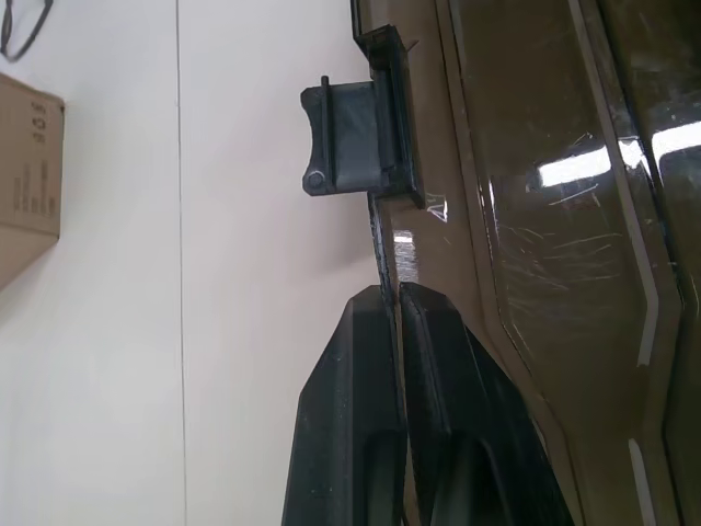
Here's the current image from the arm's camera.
[INFO] pixel (x=632, y=355) observed depth: 100 mm
[INFO] nearer of pixel (x=449, y=114) and pixel (x=648, y=465): pixel (x=648, y=465)
[INFO] pixel (x=648, y=465) ↔ pixel (x=469, y=242) distance: 65 mm
[INFO] measured depth of pixel (x=451, y=256): 115 mm
[INFO] pixel (x=469, y=242) camera range: 117 mm
[INFO] lens-to-pixel (x=673, y=202) distance: 104 mm
[INFO] pixel (x=560, y=127) camera distance: 119 mm
